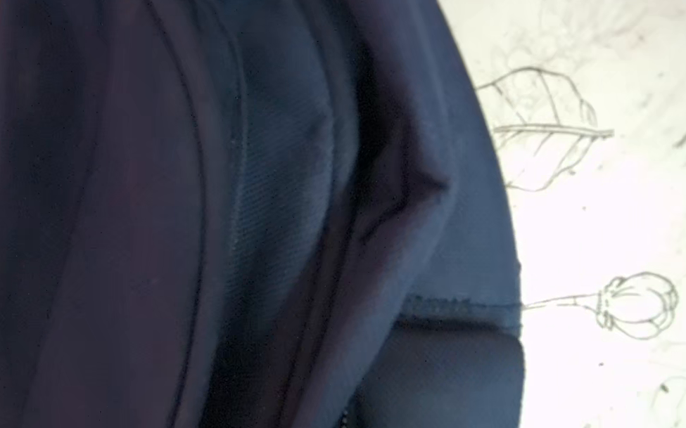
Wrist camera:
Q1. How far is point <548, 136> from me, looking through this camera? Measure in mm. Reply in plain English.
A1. The distance from the camera to point <548, 136> comes out to 146mm.

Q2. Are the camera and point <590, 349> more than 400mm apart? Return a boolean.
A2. false

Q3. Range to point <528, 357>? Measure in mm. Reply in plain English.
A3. The camera sees point <528, 357> at a depth of 153mm.

